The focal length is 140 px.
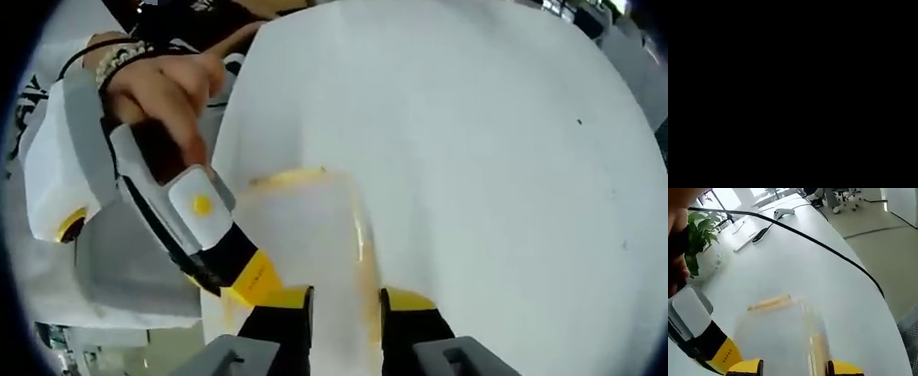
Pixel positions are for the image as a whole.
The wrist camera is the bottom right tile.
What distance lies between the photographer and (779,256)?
1.284 ft

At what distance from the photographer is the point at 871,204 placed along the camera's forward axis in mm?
2380

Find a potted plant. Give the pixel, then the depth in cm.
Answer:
(699, 235), 43.9 cm

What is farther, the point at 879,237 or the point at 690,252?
the point at 879,237

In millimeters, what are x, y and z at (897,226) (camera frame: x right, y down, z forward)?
(1649, -964, 1551)

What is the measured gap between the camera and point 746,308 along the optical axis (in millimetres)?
293

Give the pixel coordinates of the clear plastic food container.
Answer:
(782, 341)

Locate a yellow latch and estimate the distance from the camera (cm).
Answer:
(769,301), 27.6 cm

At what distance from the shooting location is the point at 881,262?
1229mm

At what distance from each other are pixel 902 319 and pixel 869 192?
12.832 feet

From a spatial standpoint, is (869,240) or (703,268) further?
(869,240)

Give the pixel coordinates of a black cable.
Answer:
[807,237]

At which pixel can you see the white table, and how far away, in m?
(786,261), 0.359 m

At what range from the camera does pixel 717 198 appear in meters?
1.551

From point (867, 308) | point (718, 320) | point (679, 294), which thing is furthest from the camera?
point (718, 320)

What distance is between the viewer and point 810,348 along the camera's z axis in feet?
0.568

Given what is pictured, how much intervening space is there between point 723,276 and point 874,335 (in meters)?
0.499

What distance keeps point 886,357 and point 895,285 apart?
47.07 inches

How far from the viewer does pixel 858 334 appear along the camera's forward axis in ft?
0.546

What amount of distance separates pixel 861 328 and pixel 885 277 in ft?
3.986

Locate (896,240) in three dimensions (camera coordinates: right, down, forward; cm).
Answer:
(136.9, -61.2, 136.5)

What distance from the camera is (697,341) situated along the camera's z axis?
7.1 cm
